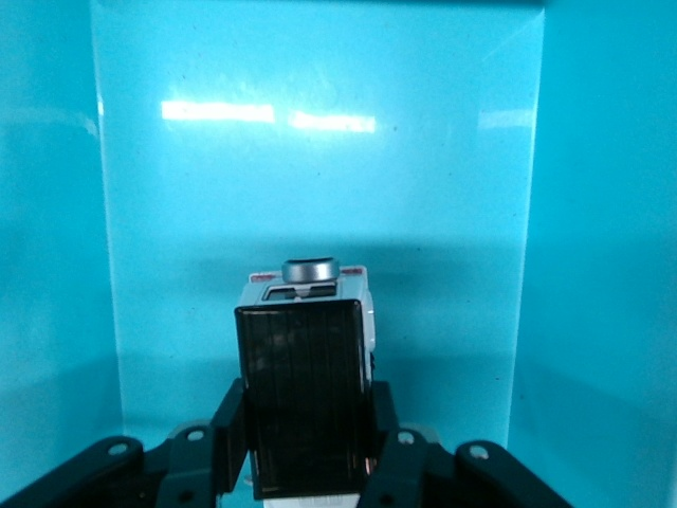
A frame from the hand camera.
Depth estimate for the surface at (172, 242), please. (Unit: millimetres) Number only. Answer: 209
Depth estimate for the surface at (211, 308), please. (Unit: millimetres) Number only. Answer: 215
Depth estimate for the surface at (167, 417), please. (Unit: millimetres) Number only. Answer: 223
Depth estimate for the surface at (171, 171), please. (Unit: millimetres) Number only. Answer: 203
